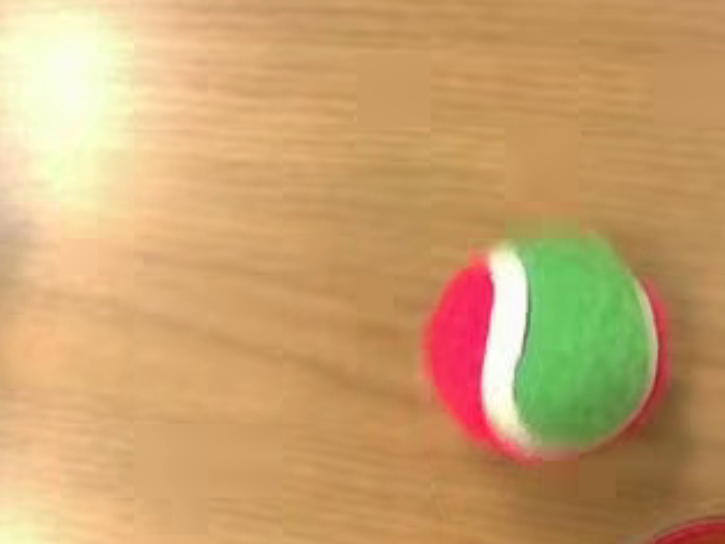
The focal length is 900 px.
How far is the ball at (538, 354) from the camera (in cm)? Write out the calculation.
Real span ≈ 6.1 cm
Edges: (454, 418), (638, 280)
Apparent span = √((638 − 454)² + (418 − 280)²) = 230 px
Distance = focal length × real span / apparent span = 900 × 6.1 / 230 = 23.9 cm
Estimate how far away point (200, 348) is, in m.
0.308
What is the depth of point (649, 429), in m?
0.287
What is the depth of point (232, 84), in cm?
32.0
